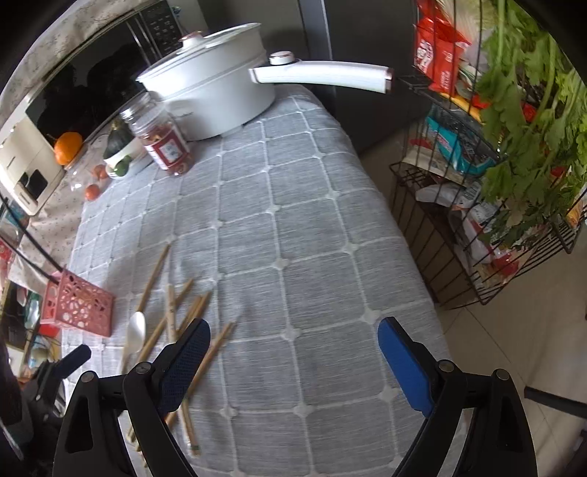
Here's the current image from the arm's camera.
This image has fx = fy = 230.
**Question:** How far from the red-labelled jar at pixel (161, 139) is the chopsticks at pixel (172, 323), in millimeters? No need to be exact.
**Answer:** 254 millimeters

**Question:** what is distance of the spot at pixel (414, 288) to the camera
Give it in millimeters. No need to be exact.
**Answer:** 189 millimeters

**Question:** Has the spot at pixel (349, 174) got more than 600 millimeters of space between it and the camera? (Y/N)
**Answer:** N

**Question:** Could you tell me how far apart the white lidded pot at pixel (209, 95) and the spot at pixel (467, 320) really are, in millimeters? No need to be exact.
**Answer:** 707 millimeters

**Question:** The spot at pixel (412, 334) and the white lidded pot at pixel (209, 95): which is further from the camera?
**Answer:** the white lidded pot at pixel (209, 95)

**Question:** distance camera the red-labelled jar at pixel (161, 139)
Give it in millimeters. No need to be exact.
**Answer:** 255 millimeters

